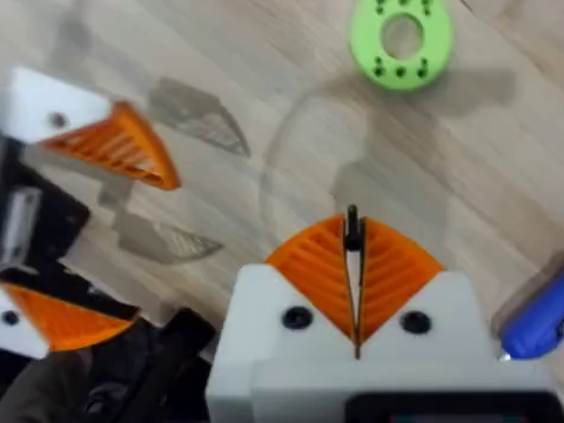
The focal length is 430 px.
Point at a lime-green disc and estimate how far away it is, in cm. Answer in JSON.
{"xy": [402, 75], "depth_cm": 38.3}
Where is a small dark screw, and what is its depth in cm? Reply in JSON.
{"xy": [297, 316], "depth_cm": 14.0}
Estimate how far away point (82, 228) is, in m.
0.435
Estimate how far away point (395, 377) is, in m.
0.099
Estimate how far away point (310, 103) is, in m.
0.404
